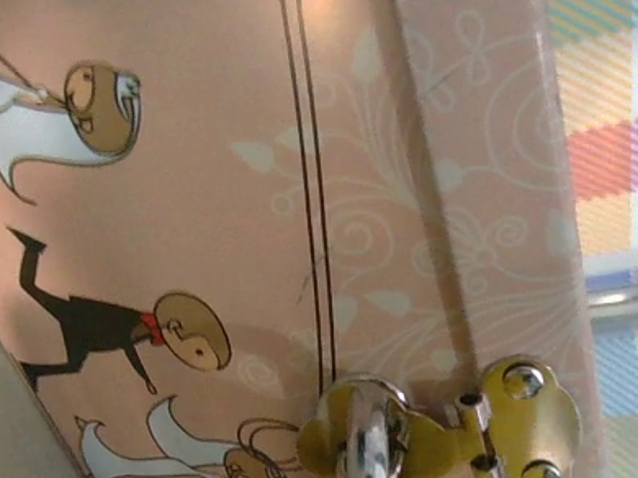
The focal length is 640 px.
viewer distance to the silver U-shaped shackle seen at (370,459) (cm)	7.3
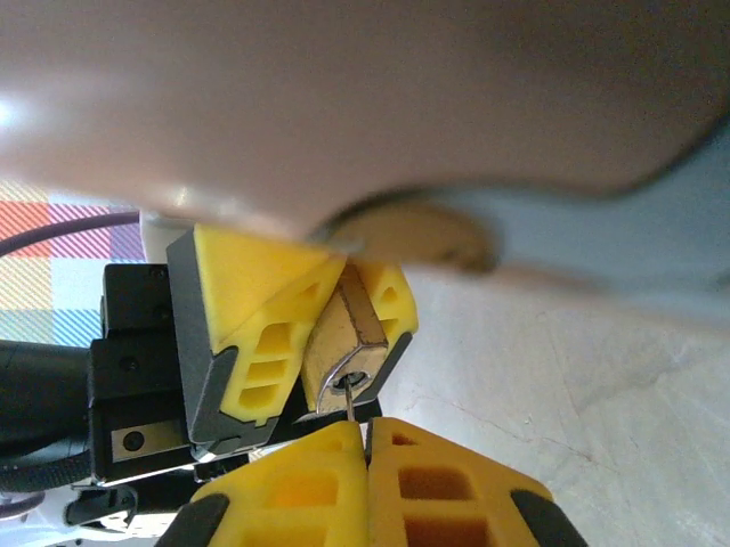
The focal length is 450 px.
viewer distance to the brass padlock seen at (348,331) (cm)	10.1
